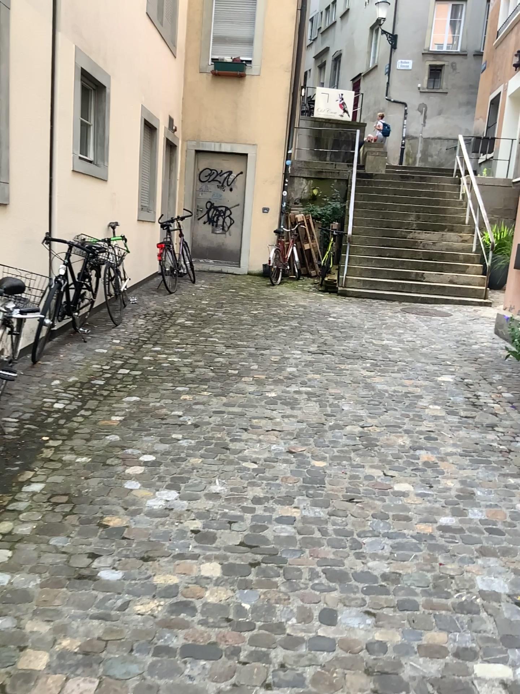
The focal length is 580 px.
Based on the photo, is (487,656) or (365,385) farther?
(365,385)

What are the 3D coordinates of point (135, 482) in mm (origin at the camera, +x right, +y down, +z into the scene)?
(-650, 753, 3037)

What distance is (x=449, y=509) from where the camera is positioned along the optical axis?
293 centimetres

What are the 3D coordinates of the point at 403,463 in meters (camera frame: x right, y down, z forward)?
(0.86, 0.73, 3.41)

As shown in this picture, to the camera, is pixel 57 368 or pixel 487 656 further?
pixel 57 368

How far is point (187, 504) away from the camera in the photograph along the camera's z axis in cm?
286

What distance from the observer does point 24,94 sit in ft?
15.7

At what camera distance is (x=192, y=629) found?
2068 mm

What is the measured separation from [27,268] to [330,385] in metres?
2.70

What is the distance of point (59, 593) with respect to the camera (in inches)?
87.0

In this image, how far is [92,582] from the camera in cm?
228

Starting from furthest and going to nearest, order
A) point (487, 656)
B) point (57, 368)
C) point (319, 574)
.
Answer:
point (57, 368)
point (319, 574)
point (487, 656)

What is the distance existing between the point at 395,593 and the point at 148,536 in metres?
1.08

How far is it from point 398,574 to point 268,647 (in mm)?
687

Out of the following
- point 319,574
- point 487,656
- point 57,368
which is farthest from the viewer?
point 57,368

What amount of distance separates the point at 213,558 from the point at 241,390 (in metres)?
2.13

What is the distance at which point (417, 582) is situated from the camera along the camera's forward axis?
2363mm

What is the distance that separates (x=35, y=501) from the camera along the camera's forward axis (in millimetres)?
2807

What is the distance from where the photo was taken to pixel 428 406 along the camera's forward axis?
4.36 m

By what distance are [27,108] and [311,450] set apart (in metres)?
3.70

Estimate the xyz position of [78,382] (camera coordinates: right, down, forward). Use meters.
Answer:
(-1.38, 0.33, 4.43)

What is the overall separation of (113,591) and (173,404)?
1.98 meters
